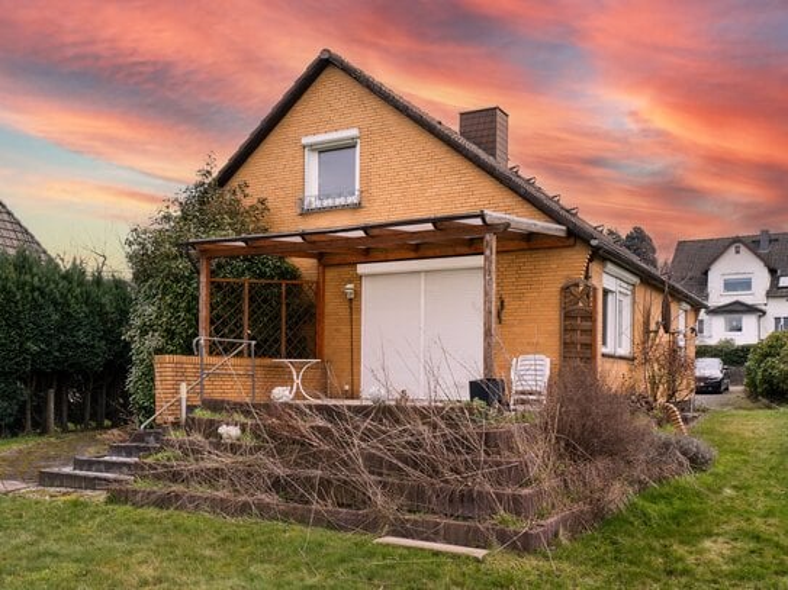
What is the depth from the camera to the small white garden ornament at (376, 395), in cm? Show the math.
Edge pixels: (361, 395), (388, 395)
Physical size parallel to the image plane ≈ 31.9 cm
Apparent size = 388 - 361 = 27 px
Focal length ≈ 830 px
Distance = focal length · physical size / apparent size = 830 · 31.9 / 27 = 980.6 cm
